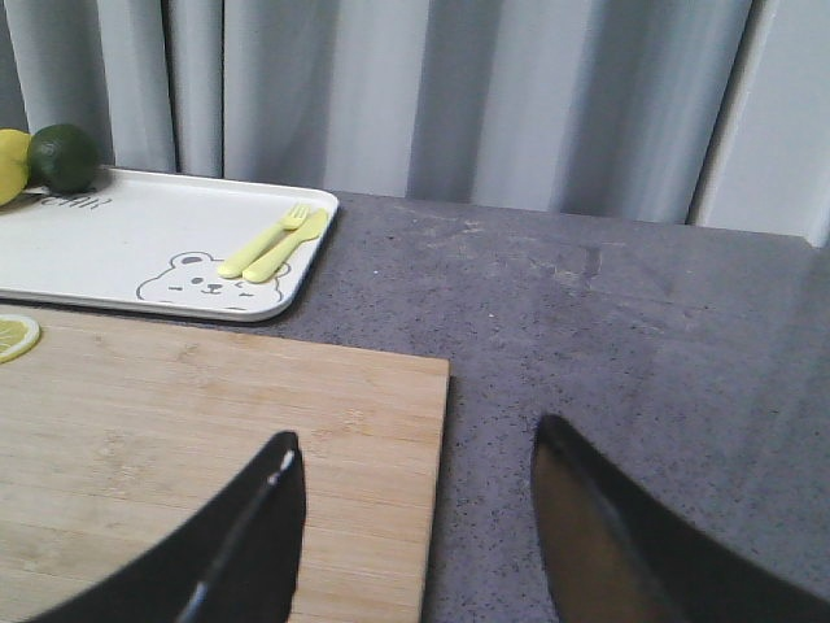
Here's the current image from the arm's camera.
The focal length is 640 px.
### What depth does the camera see the wooden board located at (131, 418) at? Tell me briefly.
That's 366 mm.

### For the wooden board located at (131, 418), what's the left/right correction for the gripper? Tell me briefly.
Estimate: 164 mm left.

